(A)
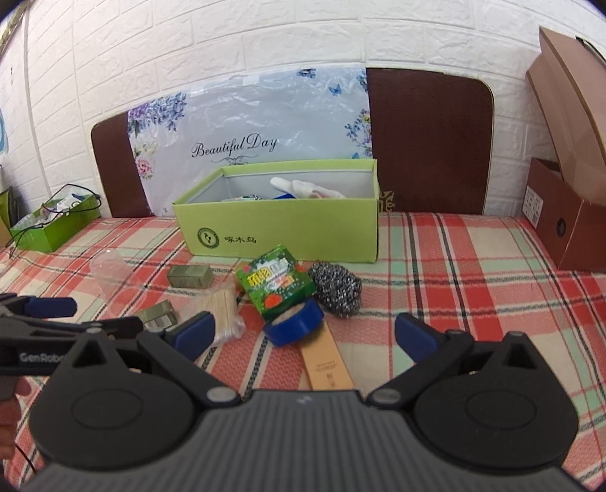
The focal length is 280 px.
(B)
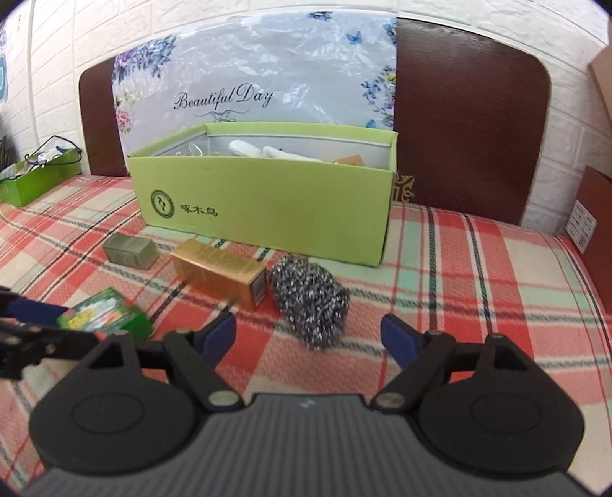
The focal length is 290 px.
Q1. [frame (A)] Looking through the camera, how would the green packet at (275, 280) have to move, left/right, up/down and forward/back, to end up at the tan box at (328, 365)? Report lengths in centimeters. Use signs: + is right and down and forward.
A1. (+4.8, +6.3, -6.5)

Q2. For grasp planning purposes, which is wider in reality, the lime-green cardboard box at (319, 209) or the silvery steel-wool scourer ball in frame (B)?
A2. lime-green cardboard box

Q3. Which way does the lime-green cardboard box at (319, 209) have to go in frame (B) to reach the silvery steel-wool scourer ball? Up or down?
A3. down

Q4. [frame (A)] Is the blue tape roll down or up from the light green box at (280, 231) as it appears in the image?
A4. down

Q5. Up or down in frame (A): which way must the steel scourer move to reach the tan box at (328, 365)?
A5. down

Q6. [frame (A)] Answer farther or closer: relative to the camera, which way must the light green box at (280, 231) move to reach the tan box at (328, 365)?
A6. closer

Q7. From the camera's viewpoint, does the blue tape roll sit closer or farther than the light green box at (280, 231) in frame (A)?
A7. closer

